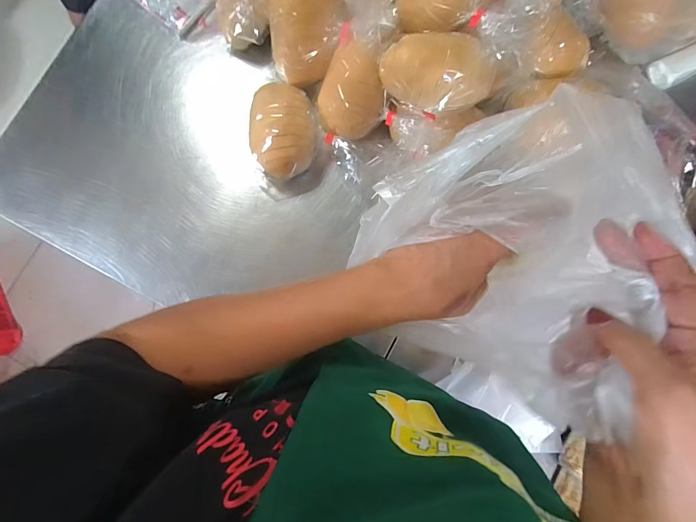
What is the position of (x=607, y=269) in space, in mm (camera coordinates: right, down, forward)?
(167, 6, 230)

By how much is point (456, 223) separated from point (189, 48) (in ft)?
1.588

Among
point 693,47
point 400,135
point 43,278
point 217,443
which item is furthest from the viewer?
point 43,278

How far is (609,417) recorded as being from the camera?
198 millimetres

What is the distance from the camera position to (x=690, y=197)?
0.468 metres

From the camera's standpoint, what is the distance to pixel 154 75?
0.512 meters

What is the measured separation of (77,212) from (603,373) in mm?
605

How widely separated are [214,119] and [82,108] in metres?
0.189

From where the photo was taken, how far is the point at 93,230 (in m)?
0.488

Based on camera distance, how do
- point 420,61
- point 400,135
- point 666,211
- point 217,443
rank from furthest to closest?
point 400,135 > point 420,61 > point 666,211 > point 217,443

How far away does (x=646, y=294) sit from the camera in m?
0.216

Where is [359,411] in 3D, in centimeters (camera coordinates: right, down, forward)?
(0.7, 9.6, 22.6)

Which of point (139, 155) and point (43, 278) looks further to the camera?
point (43, 278)

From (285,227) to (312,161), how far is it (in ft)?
0.325

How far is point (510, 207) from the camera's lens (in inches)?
10.81

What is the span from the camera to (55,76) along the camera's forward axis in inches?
20.24

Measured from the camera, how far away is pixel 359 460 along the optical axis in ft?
0.596

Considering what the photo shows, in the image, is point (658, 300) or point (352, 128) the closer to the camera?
point (658, 300)

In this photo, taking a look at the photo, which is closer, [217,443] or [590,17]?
[217,443]

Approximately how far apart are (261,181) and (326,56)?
18.0 centimetres

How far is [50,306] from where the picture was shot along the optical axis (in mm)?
1181

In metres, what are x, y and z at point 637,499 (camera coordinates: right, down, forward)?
(0.159, 0.131, 0.196)

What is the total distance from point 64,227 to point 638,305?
2.041ft
